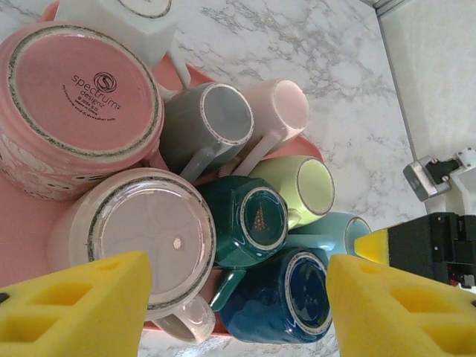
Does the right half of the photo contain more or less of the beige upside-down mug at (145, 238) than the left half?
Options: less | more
less
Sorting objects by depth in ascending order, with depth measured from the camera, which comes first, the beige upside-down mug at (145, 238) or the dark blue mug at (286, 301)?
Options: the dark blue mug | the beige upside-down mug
the beige upside-down mug
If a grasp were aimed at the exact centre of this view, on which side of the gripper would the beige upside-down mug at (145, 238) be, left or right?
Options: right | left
left
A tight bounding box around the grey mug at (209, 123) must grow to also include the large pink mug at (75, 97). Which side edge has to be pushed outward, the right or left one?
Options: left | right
left
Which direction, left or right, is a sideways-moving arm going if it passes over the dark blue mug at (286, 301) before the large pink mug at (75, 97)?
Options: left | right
left
